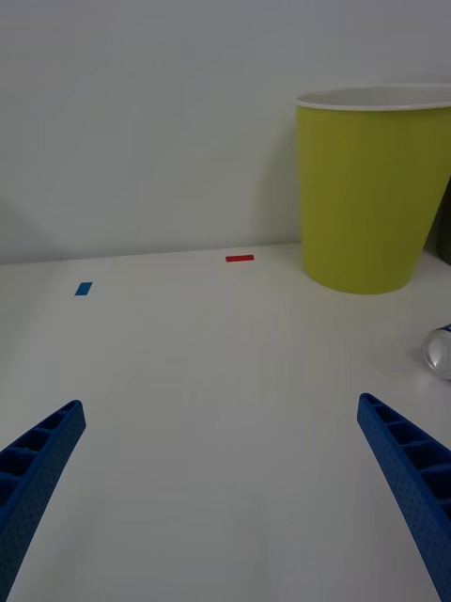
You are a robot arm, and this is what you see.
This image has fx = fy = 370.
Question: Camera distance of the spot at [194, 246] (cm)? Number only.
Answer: 64.8

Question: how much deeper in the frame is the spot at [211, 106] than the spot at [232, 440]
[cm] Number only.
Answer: 20.3

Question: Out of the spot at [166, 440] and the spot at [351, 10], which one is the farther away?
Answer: spot at [351, 10]

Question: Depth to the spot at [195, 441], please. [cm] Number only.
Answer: 32.2

